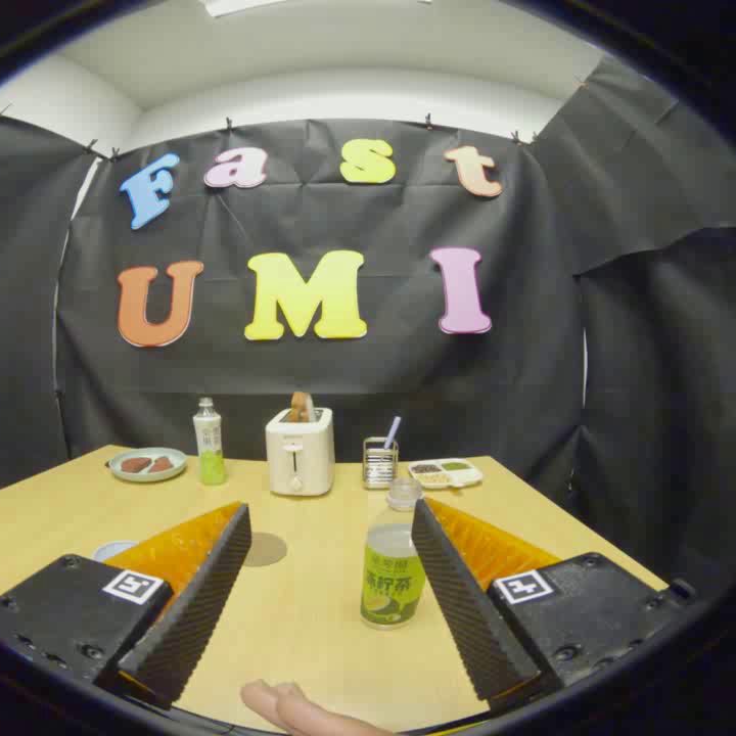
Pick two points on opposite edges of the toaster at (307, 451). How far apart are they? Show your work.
Physical size ≈ 12.6 cm
Endpoints: (267, 453), (334, 451)
Size in the image = √((334 - 267)² + (453 - 451)²) = 67 px
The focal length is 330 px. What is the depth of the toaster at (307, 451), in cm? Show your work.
Distance = focal length · physical size / size in the image = 330 · 12.6 / 67 = 62.1 cm
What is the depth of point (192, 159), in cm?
84.7
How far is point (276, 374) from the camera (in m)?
0.872
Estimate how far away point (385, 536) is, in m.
0.234
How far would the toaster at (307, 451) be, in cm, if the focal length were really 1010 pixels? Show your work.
Distance = focal length · physical size / size in the image = 1010 · 12.6 / 67 = 189.9 cm
